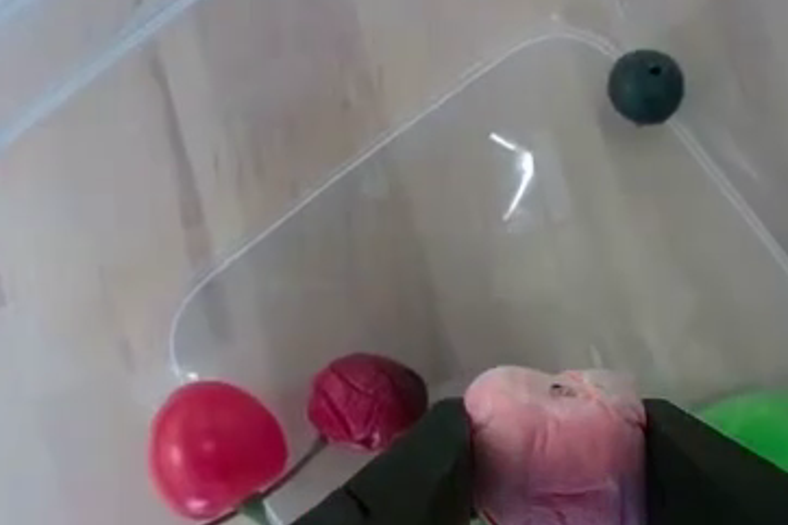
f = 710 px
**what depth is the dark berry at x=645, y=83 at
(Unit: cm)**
14 cm

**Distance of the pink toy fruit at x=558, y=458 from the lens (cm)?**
9 cm

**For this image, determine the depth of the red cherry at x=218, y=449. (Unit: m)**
0.13 m

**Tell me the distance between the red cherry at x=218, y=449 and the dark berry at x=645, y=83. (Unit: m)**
0.11 m

